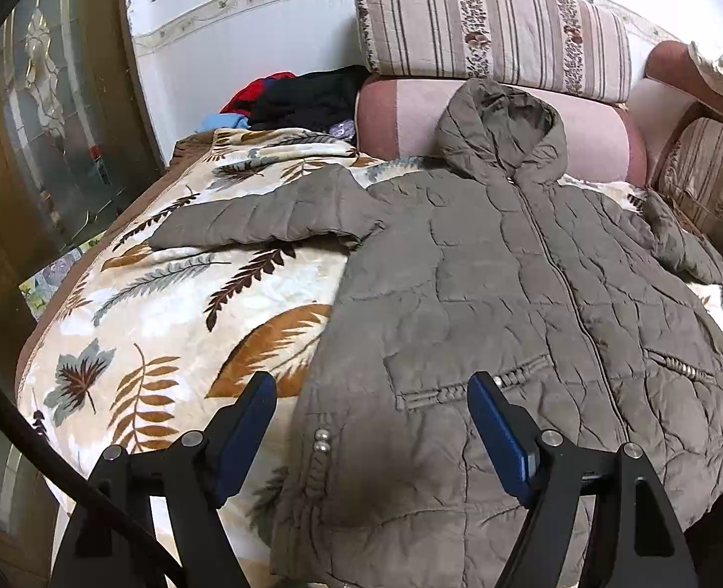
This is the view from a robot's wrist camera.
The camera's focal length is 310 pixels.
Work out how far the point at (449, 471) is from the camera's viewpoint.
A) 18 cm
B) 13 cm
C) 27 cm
A
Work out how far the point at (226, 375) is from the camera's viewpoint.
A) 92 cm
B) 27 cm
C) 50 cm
B
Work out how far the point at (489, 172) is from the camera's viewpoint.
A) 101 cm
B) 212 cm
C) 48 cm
C
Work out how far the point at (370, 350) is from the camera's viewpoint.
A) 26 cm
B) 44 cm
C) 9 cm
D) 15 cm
A
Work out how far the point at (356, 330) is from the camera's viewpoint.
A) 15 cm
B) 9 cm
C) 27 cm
C
